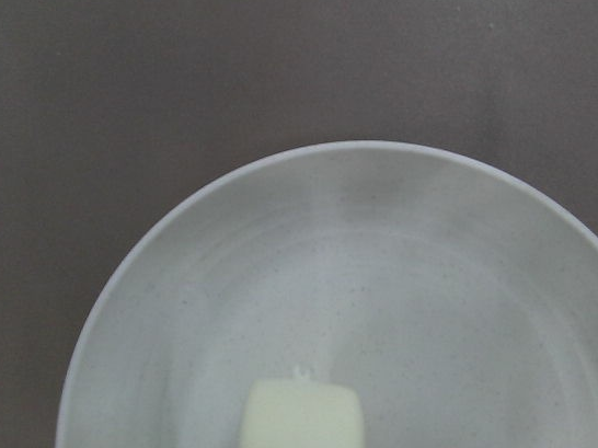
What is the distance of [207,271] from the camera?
0.604ft

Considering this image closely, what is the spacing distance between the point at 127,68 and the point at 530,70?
0.530 ft

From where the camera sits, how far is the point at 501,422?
175mm

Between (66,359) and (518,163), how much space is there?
7.44 inches

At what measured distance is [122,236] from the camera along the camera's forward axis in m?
0.201

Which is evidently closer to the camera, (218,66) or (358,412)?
(358,412)

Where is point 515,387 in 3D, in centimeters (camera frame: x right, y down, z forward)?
(7.6, 5.7, 17.5)

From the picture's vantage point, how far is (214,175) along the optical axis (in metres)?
0.202

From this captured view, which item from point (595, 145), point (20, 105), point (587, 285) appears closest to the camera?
point (587, 285)

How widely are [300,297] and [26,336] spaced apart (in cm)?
10.9

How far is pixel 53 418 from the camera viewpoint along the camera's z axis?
19.2cm

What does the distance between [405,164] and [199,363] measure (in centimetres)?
10.3

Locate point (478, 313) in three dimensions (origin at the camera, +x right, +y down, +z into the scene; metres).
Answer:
(0.064, 0.032, 0.180)

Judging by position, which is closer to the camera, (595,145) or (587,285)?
(587,285)

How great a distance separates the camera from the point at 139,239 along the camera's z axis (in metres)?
0.200

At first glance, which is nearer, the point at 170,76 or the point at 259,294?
the point at 259,294

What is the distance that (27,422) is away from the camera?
19.2 centimetres

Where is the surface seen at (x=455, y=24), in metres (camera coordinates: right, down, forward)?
(0.062, -0.079, 0.203)

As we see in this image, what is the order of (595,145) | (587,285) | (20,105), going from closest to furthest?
1. (587,285)
2. (595,145)
3. (20,105)

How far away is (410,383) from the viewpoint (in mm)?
180

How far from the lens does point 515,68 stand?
0.198 m

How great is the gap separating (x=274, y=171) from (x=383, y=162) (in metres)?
0.037

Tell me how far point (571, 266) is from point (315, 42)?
0.127m
